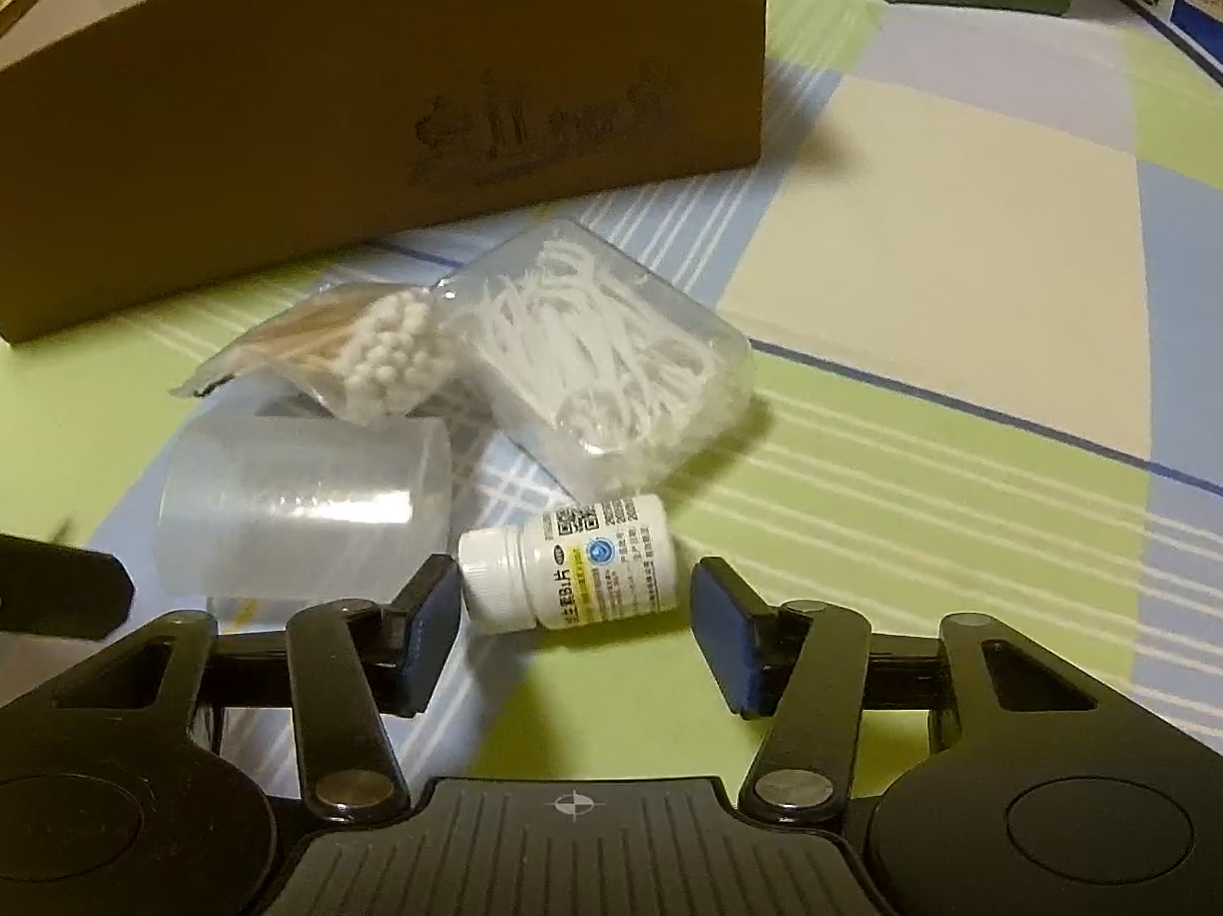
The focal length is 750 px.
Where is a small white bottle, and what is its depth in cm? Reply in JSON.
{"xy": [577, 566], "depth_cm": 15.9}
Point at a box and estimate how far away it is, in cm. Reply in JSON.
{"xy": [500, 5], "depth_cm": 21.0}
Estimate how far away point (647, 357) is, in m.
0.19
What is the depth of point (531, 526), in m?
0.17
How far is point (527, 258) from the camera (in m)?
0.22
